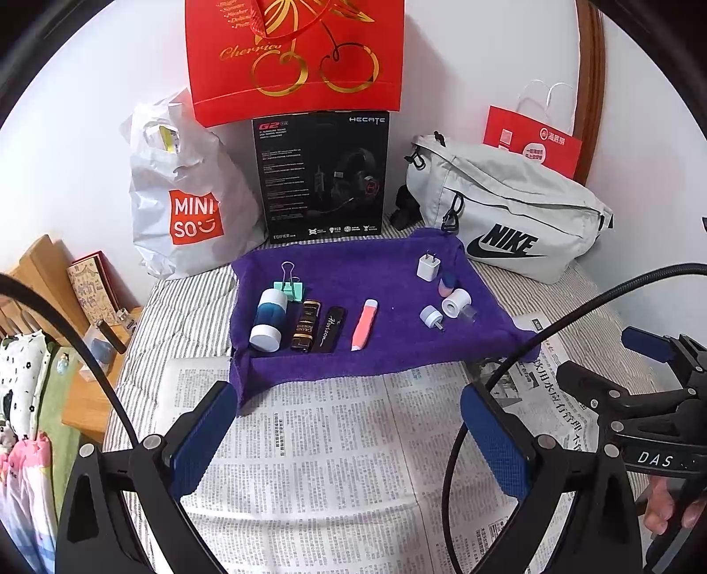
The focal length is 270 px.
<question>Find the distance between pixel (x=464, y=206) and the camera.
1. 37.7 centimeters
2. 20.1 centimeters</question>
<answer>1</answer>
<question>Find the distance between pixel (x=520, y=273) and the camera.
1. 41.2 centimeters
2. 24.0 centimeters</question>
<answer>1</answer>
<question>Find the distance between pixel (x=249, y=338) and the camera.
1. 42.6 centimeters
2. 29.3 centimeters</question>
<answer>2</answer>
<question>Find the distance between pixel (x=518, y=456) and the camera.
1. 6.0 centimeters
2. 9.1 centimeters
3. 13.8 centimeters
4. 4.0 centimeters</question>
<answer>1</answer>
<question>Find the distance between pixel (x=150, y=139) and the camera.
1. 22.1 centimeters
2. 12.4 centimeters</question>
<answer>1</answer>
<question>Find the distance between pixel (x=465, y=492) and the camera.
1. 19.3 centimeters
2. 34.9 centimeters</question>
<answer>1</answer>
